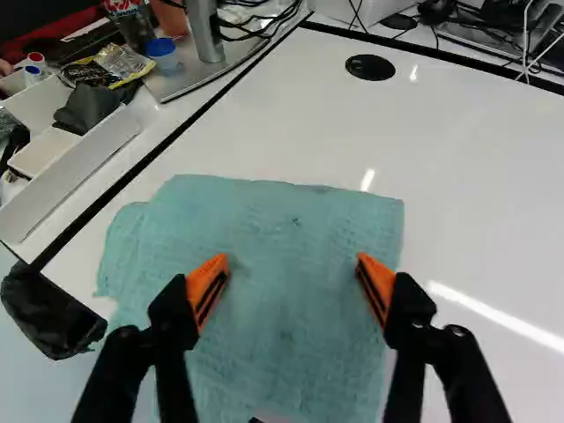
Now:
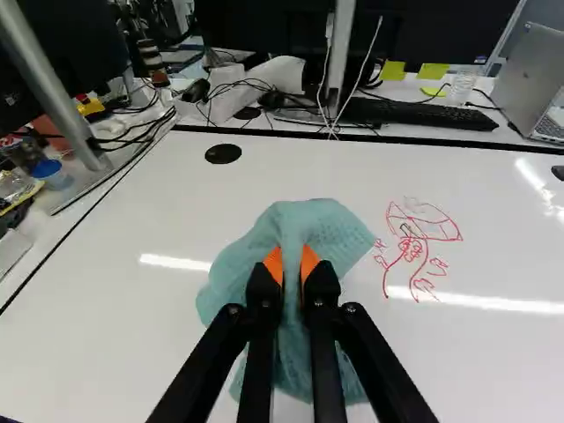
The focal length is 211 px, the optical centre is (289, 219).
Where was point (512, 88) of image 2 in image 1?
out of view
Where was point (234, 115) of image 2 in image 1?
[381, 20]
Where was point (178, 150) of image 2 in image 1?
[312, 51]
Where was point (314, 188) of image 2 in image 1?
[508, 143]
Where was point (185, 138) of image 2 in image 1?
[319, 39]
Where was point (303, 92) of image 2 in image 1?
[481, 6]
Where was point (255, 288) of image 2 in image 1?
moved
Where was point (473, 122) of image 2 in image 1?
out of view
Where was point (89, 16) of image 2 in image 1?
out of view
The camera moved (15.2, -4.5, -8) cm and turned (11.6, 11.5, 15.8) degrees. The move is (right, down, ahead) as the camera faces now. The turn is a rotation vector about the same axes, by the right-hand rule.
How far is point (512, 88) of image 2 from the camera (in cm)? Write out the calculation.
Same point in image 1: out of view, so can't triangulate
Depth ≈ 60.9 cm
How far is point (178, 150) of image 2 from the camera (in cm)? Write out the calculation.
Same point in image 1: (312, 51)
Lens distortion: small
Without the rotation = (312, 51) rotated by (-11.6, -11.5, -15.8) degrees = (233, 115)
Disparity in x = 233 - 178 = 55 px
Pixels from centre = 233 - 289 = -56 px
Depth = (focal length * move right - pixels from centre * move ahead) / disparity = (211 * 15.2 - (-56) * (-8)) / 55 = (3207.2 - 448) / 55 = 2759.2 / 55 = 50.2 cm
